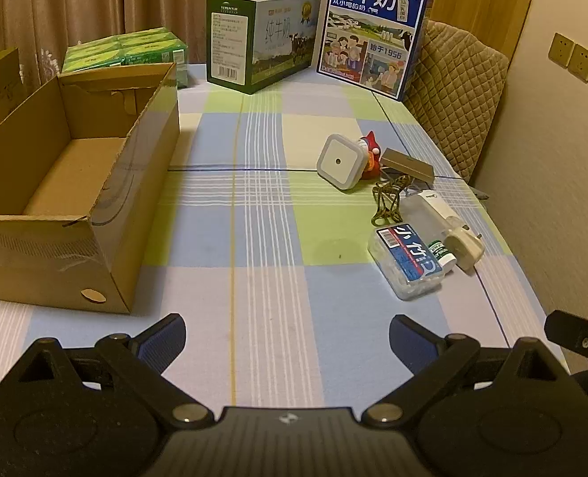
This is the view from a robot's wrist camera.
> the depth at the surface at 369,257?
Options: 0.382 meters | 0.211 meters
0.382 meters
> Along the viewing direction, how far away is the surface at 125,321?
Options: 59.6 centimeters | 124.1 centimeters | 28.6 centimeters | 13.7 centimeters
28.6 centimeters
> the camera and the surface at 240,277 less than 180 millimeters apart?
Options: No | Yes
No
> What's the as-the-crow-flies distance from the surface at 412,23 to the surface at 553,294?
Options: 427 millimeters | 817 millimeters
817 millimeters
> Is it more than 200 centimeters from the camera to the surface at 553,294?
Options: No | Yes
No
